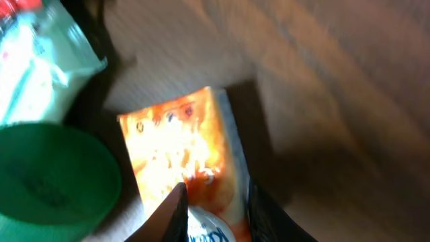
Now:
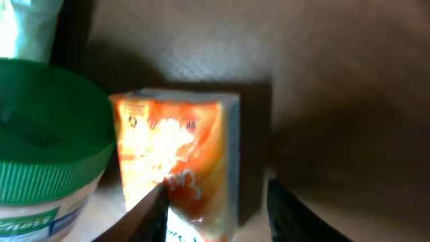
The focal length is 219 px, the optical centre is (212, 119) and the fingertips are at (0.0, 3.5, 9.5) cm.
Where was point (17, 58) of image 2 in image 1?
[42, 120]
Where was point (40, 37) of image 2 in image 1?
[63, 105]
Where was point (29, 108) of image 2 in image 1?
[47, 170]
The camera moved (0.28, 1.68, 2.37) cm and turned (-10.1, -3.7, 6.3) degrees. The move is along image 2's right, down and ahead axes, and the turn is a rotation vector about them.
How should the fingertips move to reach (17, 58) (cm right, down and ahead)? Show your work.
In image 1: (42, 120)
Lens distortion: small
Without the rotation = (42, 120) rotated by (10.1, 3.7, -6.3) degrees = (61, 99)
Disparity in x = 61 - 17 = 44 px
Pixels from centre = 61 - 212 = -151 px
Depth = (focal length * move right - pixels from centre * move ahead) / disparity = (219 * 0.28 - (-151) * 2.37) / 44 = (61.32 - (-357.87)) / 44 = 419.19 / 44 = 9.5 cm
Right of the camera = (x - centre x) * depth / focal length = (17 - 212) * 9.5 / 219 = -8.5 cm
Down from the camera = (y - centre y) * depth / focal length = (58 - 119) * 9.5 / 219 = -2.6 cm
Offset = (right, down, depth) - fingertips = (-8.5, -2.6, 9.5) - (0.0, 3.5, 9.5) = (-8.5, -6.1, 0.0) cm
Between the fingers? no
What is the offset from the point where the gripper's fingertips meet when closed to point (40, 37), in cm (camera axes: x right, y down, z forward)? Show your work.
In image 1: (63, 105)
Lens distortion: small
Without the rotation = (63, 105) rotated by (10.1, 3.7, -6.3) degrees = (77, 82)
Disparity in y = 82 - 37 = 45 px
Pixels from centre = 82 - 119 = -37 px
Depth = (focal length * move down - pixels from centre * move ahead) / disparity = (219 * 1.68 - (-37) * 2.37) / 45 = (367.92 - (-87.69)) / 45 = 455.61 / 45 = 10.1 cm
Right of the camera ≈ -8.1 cm
Down from the camera ≈ -3.8 cm
Offset = (right, down, depth) - fingertips = (-8.1, -3.8, 10.1) - (0.0, 3.5, 9.5) = (-8.1, -7.3, 0.6) cm
Between the fingers? no
